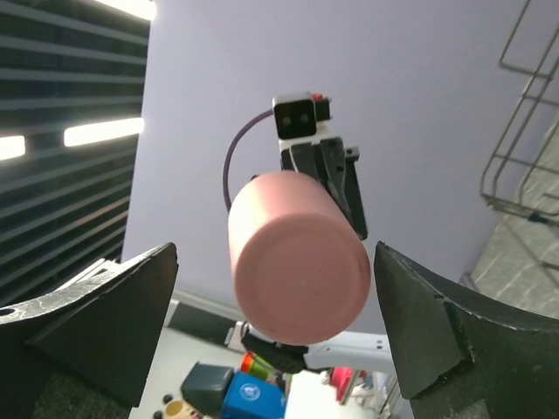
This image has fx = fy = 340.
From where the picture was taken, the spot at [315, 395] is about 105.8in away.
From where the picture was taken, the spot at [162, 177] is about 34.5in away.
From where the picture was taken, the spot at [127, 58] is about 104.0in away.
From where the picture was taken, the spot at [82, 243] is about 110.0in away.
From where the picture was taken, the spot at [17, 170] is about 77.3in away.
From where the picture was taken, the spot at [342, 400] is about 58.0in away.
